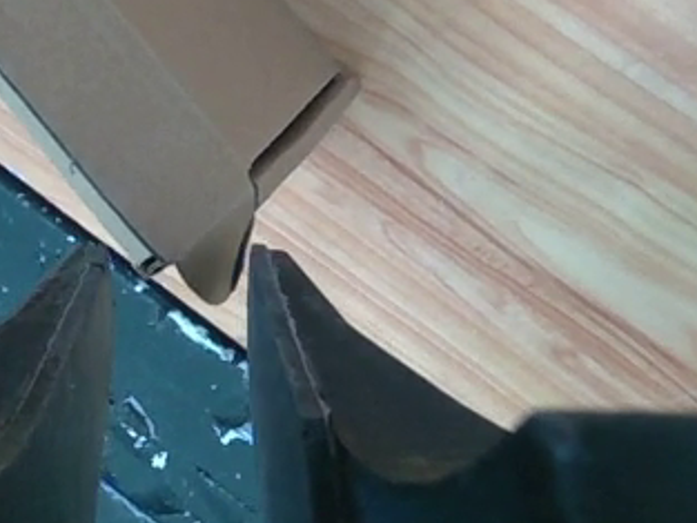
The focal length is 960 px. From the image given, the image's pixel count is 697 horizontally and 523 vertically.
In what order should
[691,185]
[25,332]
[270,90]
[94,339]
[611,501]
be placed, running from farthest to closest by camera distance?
[691,185] → [270,90] → [94,339] → [25,332] → [611,501]

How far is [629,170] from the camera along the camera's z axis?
224mm

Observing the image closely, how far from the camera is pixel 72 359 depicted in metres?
0.10

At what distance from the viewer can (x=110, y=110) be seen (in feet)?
0.46

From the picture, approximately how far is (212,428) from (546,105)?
127mm

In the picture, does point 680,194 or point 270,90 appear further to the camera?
point 680,194

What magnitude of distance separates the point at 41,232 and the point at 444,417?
200 millimetres

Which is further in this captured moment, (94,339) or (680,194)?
(680,194)

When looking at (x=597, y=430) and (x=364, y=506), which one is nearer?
(x=597, y=430)

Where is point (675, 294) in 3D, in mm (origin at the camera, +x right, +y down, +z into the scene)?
(72, 7, 234)

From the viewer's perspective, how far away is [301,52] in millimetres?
212

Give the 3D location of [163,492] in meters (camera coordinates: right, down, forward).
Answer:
(-0.055, 0.068, 0.284)

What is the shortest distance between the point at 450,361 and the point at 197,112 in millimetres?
124

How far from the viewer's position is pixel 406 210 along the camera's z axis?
0.24m

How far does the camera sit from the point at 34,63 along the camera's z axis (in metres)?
0.14

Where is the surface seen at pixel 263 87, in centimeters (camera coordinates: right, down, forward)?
(-1.6, -3.3, 18.0)

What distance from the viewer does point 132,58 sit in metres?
0.14

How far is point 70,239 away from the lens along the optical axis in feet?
0.85

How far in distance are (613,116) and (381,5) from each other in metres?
0.06

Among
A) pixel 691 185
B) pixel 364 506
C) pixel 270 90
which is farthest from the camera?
pixel 691 185

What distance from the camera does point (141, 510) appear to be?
0.948 ft

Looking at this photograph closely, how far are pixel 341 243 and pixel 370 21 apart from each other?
5.7 centimetres
